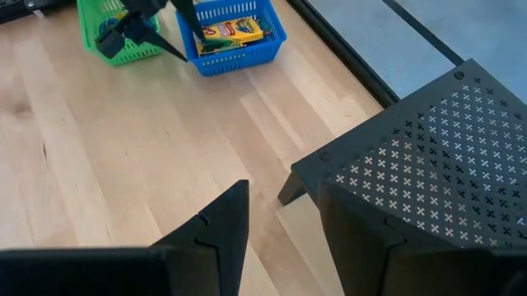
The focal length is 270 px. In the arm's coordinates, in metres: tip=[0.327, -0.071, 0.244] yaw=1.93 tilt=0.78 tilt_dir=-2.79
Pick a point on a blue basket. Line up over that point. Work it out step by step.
Blue basket: at (235, 57)
Going straight down, the gripper lands at: (269, 242)
Gap right in the picture ≈ -0.052 m
Gap up in the picture ≈ 0.268 m
Picture right, in the arm's axes = (cos(yaw), sin(yaw)) = (cos(1.93), sin(1.93)) = (-0.352, 0.936)
Picture up, in the arm's axes = (-sin(yaw), cos(yaw)) = (-0.936, -0.352)
Move = gap right × picture right + gap up × picture up = -0.052 × (-0.352, 0.936) + 0.268 × (-0.936, -0.352) = (-0.233, -0.143) m
New position = tip + move = (0.327, -0.071) + (-0.233, -0.143) = (0.094, -0.214) m
Distance to move = √((-0.233)² + (-0.143)²) = 0.273 m
Already lined up (within 0.02 m)? 0.273 ≥ 0.02, so no
